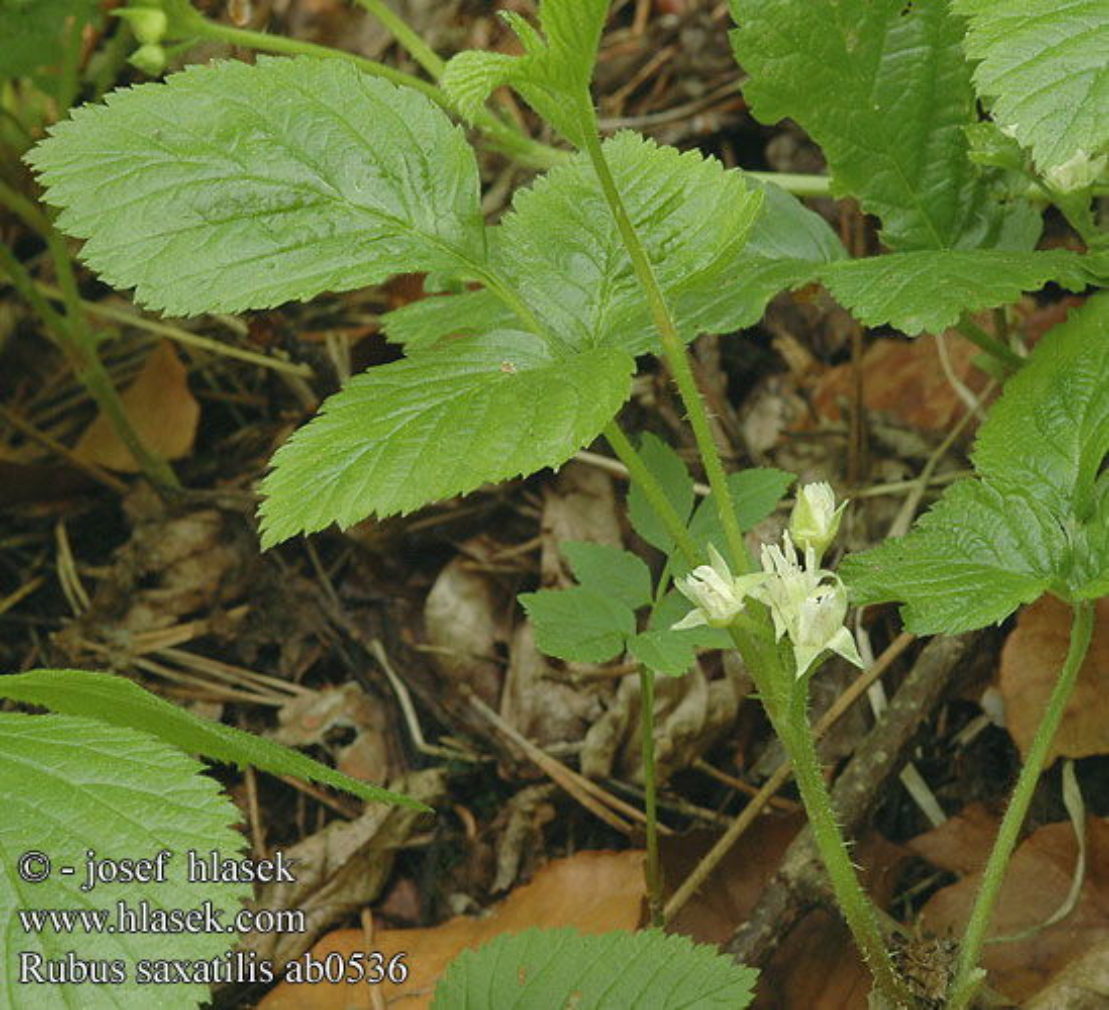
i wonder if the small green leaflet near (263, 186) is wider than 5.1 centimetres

no

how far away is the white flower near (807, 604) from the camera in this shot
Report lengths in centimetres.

20 centimetres

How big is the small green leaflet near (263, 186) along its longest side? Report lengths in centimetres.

5 centimetres

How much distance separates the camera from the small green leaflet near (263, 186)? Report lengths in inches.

9 inches

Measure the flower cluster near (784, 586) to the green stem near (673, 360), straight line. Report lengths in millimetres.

27 millimetres

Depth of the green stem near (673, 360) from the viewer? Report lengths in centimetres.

20 centimetres

